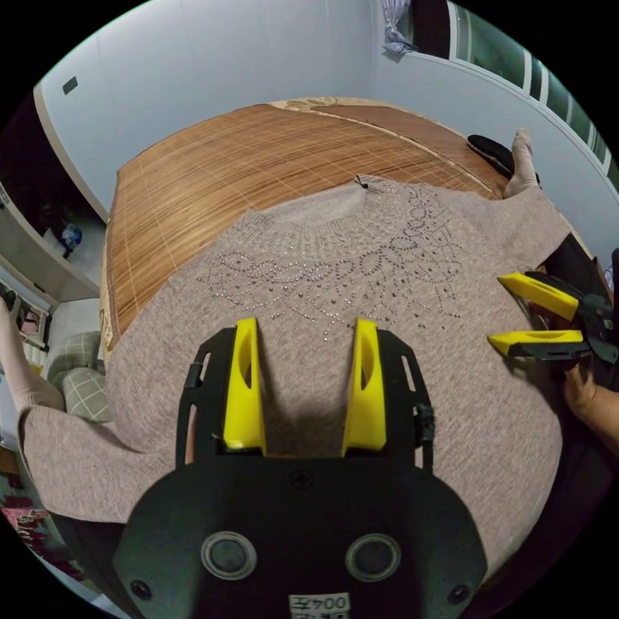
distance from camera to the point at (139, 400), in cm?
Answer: 16.2 cm
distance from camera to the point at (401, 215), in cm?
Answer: 29.8 cm
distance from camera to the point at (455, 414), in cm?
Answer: 16.9 cm
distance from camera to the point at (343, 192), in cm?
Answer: 32.5 cm
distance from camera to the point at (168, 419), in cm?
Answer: 15.6 cm
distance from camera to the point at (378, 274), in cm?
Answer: 24.2 cm
